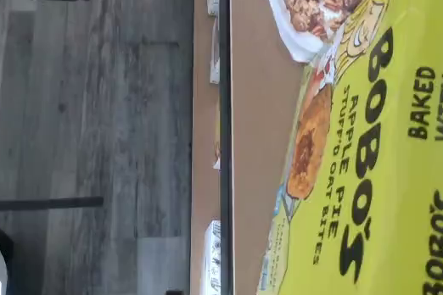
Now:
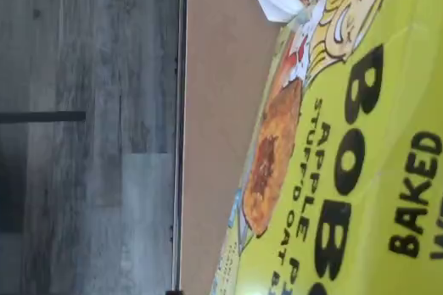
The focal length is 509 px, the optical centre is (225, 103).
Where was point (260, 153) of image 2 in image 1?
[299, 148]
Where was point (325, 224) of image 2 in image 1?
[362, 148]
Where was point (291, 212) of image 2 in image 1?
[333, 163]
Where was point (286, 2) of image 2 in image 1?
[310, 42]
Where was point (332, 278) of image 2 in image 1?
[371, 168]
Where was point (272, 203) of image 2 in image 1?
[316, 170]
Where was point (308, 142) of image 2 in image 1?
[341, 115]
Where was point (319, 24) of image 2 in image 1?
[340, 43]
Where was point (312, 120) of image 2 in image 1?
[343, 101]
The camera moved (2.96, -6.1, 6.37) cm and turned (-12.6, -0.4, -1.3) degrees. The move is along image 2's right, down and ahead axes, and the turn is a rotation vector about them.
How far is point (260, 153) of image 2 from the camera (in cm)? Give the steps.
In image 1: (299, 148)
Lens distortion: small
Corrected for the turn = (299, 148) rotated by (12.6, 0.4, 1.3) degrees = (303, 37)
Disparity in y = 37 - 153 = -116 px
Pixels from centre = 37 - 103 = -66 px
Depth = (focal length × move down - pixels from centre × move ahead) / disparity = (509 × (-6.1) - (-66) × 6.37) / (-116) = (-3104.9 - (-420.42)) / (-116) = -2684.48 / (-116) = 23.1 cm
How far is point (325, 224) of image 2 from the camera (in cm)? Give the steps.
In image 1: (362, 148)
Lens distortion: small
Corrected for the turn = (362, 148) rotated by (12.6, 0.4, 1.3) degrees = (367, 39)
Disparity in y = 39 - 224 = -185 px
Pixels from centre = 39 - 103 = -64 px
Depth = (focal length × move down - pixels from centre × move ahead) / disparity = (509 × (-6.1) - (-64) × 6.37) / (-185) = (-3104.9 - (-407.68)) / (-185) = -2697.22 / (-185) = 14.6 cm
